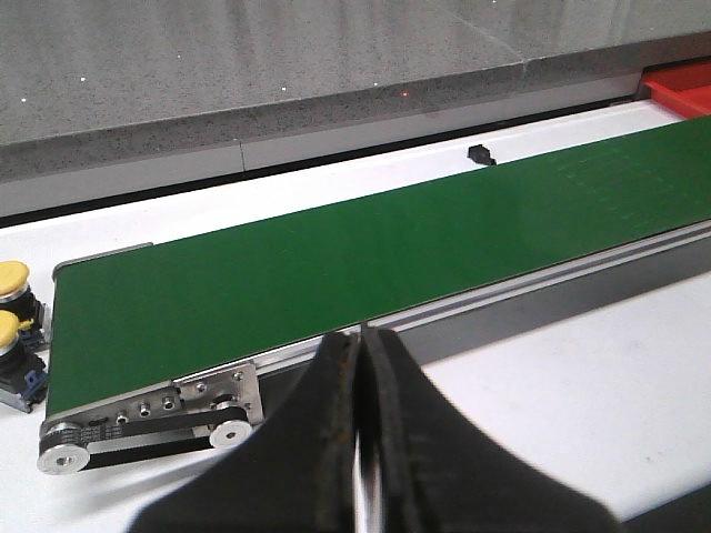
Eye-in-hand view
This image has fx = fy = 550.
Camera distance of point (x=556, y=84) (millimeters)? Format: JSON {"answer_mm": 745}
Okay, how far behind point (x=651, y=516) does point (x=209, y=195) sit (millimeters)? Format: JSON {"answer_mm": 294}
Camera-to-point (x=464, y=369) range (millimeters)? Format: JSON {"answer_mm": 446}
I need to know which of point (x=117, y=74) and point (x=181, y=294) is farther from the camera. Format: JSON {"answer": "point (x=117, y=74)"}
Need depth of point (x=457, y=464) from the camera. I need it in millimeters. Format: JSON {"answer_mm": 64}
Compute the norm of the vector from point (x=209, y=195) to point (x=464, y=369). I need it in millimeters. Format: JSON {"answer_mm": 369}
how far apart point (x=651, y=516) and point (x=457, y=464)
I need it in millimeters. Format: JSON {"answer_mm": 375}
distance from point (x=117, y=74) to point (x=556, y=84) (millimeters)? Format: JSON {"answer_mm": 574}
